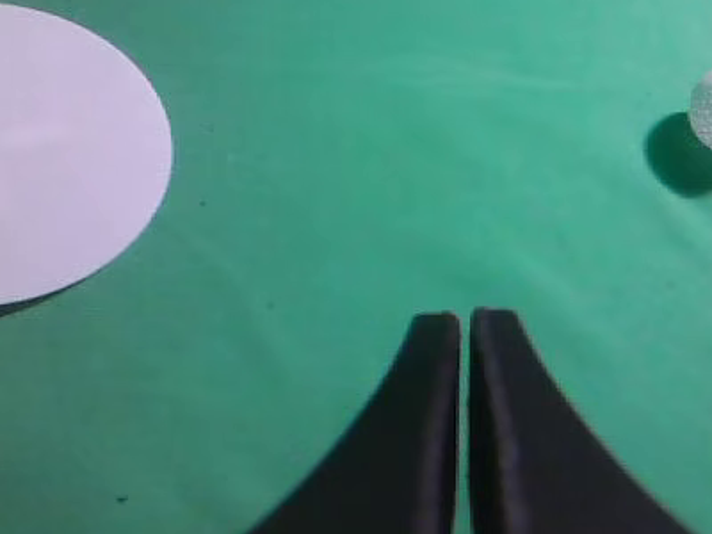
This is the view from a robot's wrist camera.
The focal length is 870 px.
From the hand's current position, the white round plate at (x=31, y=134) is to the left.
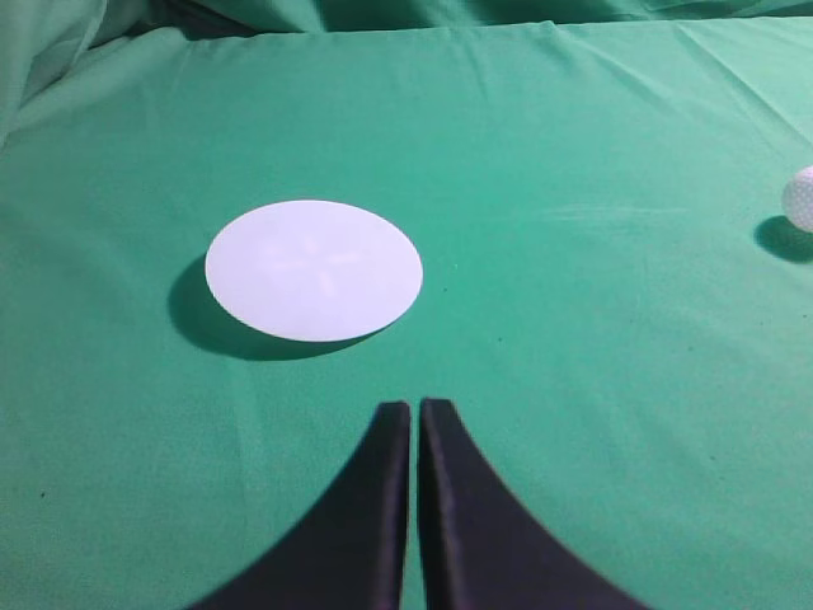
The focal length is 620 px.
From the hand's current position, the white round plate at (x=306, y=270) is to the left.
